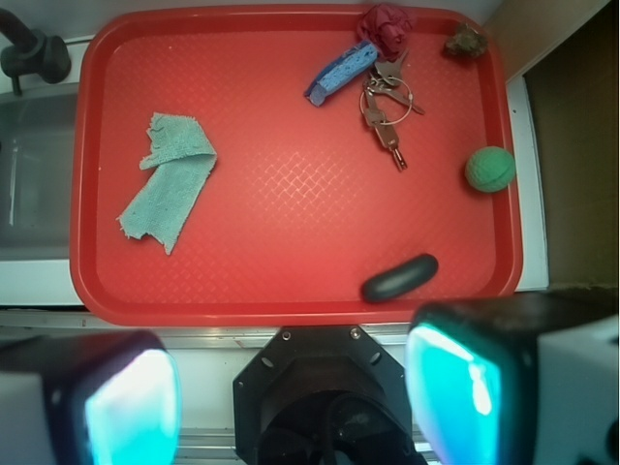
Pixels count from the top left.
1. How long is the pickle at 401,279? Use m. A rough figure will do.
approximately 0.08 meters
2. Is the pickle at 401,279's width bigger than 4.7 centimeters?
nope
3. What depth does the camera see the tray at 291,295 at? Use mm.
approximately 301 millimeters
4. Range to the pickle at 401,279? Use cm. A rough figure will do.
approximately 28 centimeters
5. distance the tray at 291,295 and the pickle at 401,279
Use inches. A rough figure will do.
approximately 4 inches
